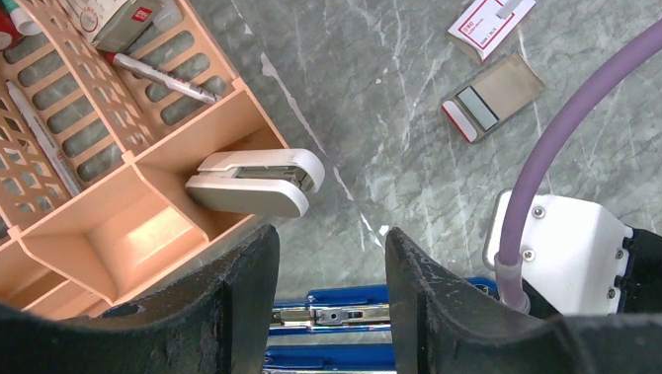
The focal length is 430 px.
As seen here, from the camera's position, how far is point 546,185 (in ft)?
1.10

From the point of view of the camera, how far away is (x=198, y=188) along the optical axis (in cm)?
30.2

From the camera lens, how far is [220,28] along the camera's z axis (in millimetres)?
359

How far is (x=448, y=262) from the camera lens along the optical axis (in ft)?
1.10

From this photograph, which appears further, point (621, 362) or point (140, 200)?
point (140, 200)

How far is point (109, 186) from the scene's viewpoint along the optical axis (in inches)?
10.49

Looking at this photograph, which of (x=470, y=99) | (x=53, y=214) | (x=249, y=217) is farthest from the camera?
(x=470, y=99)

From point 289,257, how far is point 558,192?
0.729ft

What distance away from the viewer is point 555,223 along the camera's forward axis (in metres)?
0.18

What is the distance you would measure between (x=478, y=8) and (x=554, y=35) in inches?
2.76

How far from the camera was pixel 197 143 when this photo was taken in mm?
292

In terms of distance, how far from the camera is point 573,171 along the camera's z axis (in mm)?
337

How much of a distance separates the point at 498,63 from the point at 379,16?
0.11 meters

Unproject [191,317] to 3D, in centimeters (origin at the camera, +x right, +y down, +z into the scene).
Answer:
(-2.3, 2.2, 7.2)

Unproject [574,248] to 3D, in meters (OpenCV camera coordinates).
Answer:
(0.106, 0.027, 0.180)

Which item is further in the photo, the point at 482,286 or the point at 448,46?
the point at 448,46

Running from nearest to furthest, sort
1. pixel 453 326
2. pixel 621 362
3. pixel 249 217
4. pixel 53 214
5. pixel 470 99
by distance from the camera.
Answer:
pixel 621 362 < pixel 453 326 < pixel 53 214 < pixel 249 217 < pixel 470 99

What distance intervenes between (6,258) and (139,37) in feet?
0.63

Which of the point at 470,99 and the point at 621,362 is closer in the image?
the point at 621,362

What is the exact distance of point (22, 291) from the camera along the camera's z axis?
332 mm

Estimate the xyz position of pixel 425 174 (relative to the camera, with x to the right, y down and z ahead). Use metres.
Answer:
(0.077, -0.010, 0.341)

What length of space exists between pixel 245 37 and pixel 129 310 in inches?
12.57

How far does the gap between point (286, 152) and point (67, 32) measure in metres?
0.18
